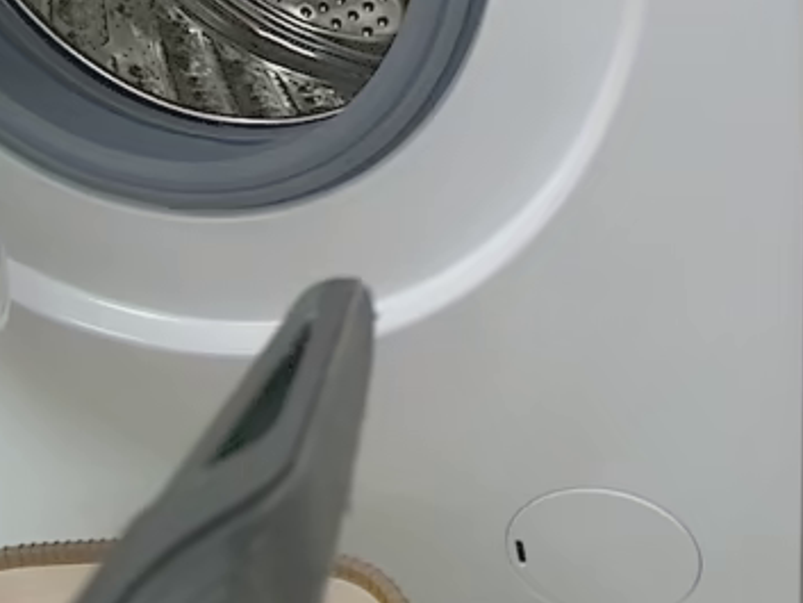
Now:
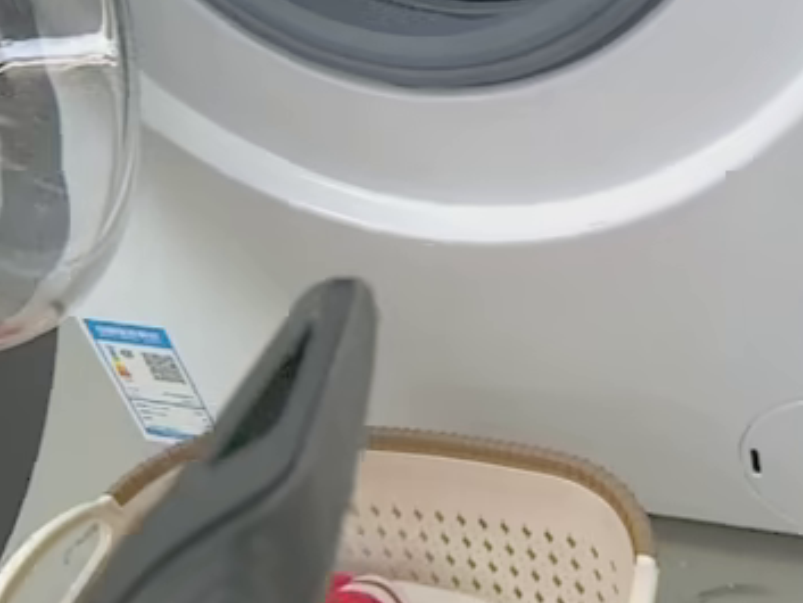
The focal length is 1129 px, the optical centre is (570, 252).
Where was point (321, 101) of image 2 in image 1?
[96, 223]
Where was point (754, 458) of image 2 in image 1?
[518, 549]
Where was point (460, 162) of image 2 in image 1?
[232, 279]
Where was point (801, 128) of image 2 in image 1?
[538, 243]
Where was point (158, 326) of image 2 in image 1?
out of view
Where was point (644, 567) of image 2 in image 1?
out of view
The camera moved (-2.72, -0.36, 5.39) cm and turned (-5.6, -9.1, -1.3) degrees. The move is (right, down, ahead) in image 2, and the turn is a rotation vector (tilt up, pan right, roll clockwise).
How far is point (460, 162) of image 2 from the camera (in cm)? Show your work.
Match in image 1: (232, 279)
Lens distortion: small
Without the rotation = (232, 279) rotated by (5.6, 9.1, 1.3) degrees = (420, 164)
Parallax in x = 420 − 460 = -40 px
Pixels from centre = 420 − 570 = -150 px
Depth = (focal length × move right − pixels from centre × move ahead) / parallax = (1129 × (-2.72) − (-150) × 5.39) / (-40) = (-3070.88 − (-808.5)) / (-40) = -2262.38 / (-40) = 56.6 cm
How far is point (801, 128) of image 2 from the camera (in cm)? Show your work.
Match in image 1: (538, 243)
Lens distortion: small
Without the rotation = (538, 243) rotated by (5.6, 9.1, 1.3) degrees = (720, 133)
Parallax in x = 720 − 801 = -81 px
Pixels from centre = 720 − 570 = 150 px
Depth = (focal length × move right − pixels from centre × move ahead) / parallax = (1129 × (-2.72) − 150 × 5.39) / (-81) = (-3070.88 − 808.5) / (-81) = -3879.38 / (-81) = 47.9 cm
